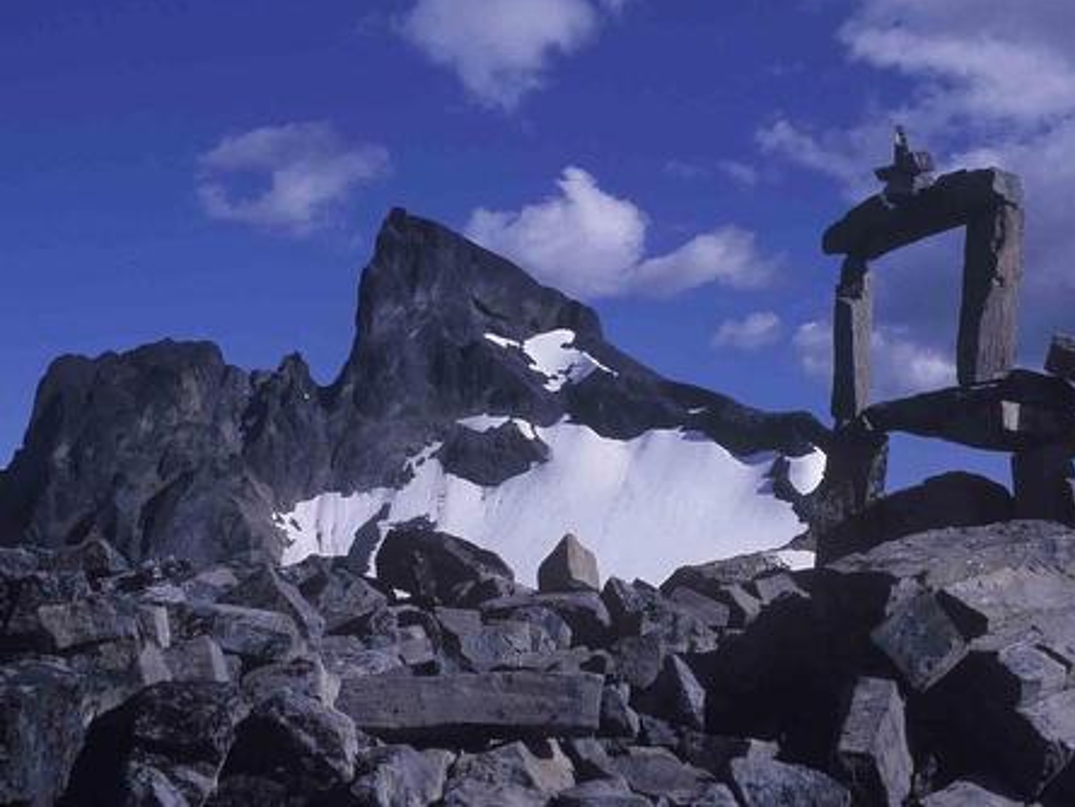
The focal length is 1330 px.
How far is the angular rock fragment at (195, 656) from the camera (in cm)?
789.5
